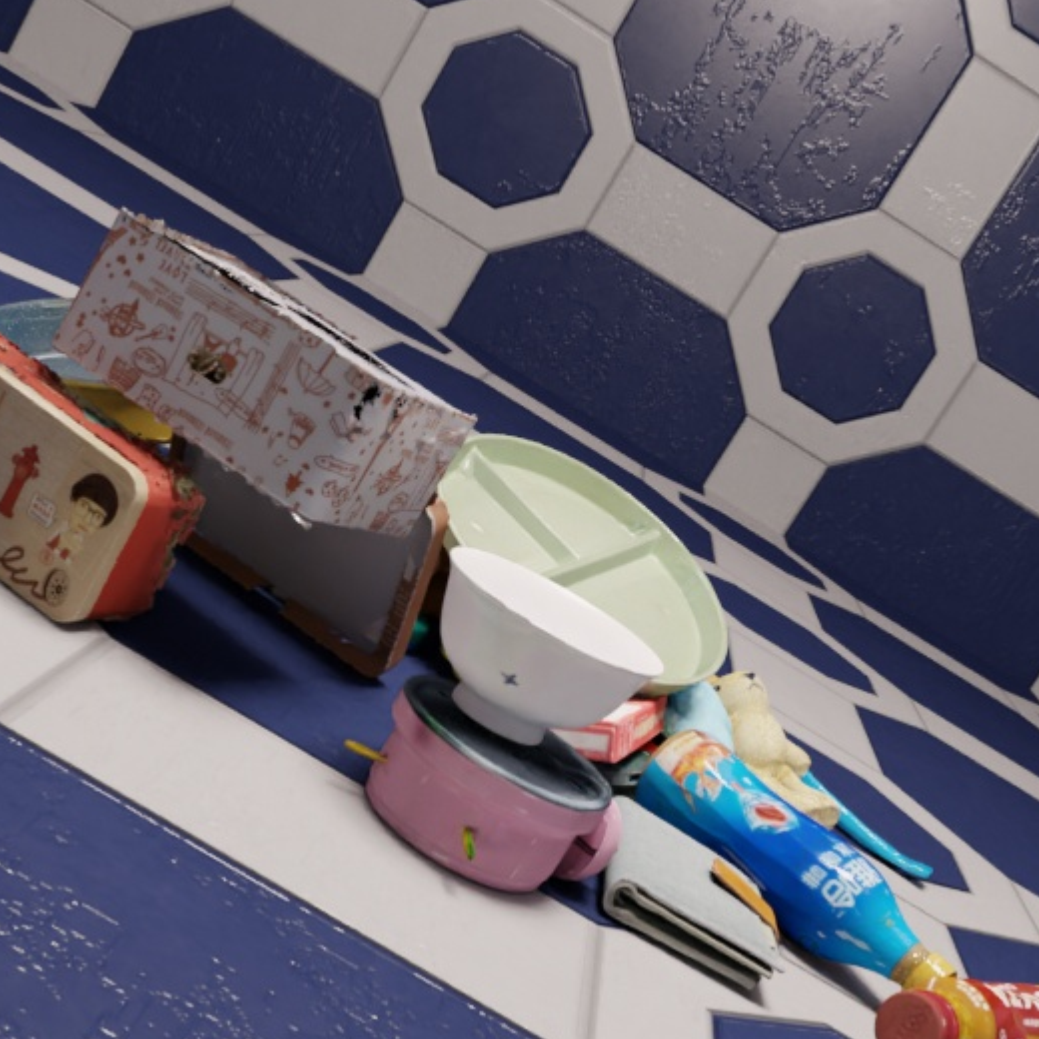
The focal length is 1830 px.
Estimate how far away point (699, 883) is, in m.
0.969
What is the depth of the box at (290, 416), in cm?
97.2
